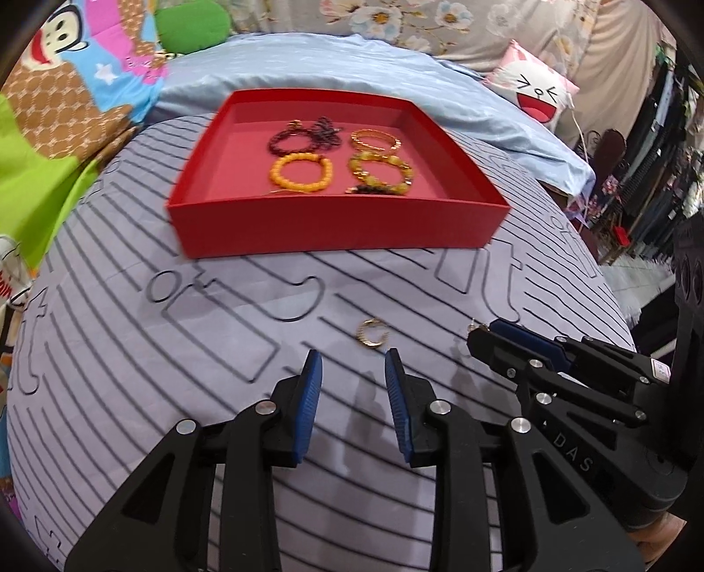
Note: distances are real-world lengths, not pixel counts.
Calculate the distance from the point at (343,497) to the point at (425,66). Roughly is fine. 45 inches
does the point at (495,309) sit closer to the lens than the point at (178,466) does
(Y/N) N
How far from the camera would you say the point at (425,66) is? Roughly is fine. 29 inches
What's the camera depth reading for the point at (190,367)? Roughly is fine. 5 inches
